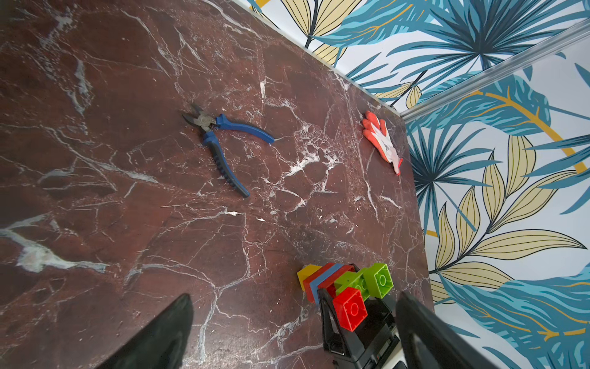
The side of the gripper that the toy building blocks near column 349, row 281 is on is the right.
The along-axis distance from the fingertips to the toy building blocks near column 349, row 281 works out to 0.14 meters.
